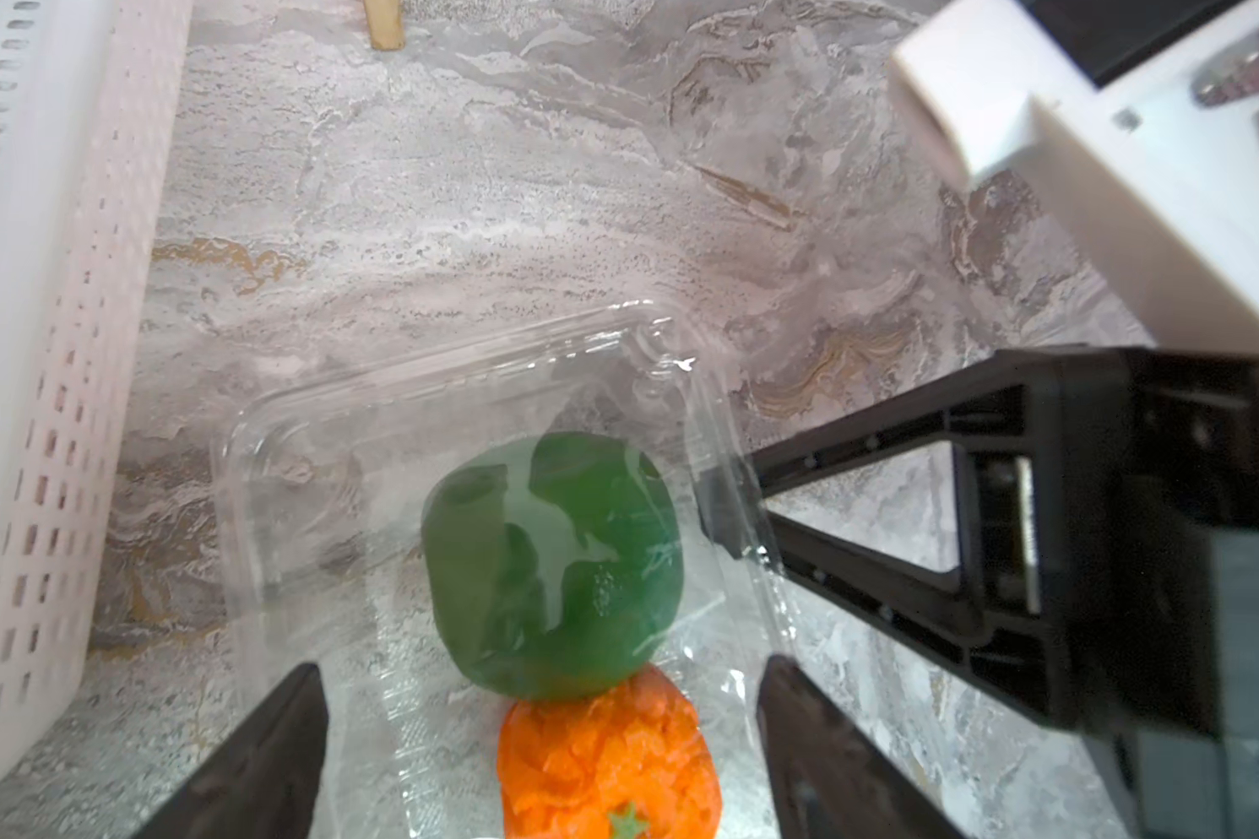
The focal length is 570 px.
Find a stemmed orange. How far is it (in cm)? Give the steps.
Pixel: (610, 769)
Edges: (500, 793), (714, 766)
Size in pixels = sqrt((714 - 500)**2 + (793 - 766)**2) = 216 px
True size ~ 5.3 cm
Distance = focal length * true size / size in pixels = 570 * 5.3 / 216 = 14.0 cm
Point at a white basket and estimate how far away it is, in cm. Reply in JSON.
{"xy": [29, 392], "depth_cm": 10.4}
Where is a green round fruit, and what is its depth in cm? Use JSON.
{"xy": [551, 567], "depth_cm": 13.8}
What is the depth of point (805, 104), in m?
0.280
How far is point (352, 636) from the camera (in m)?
0.191
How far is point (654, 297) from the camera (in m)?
0.241
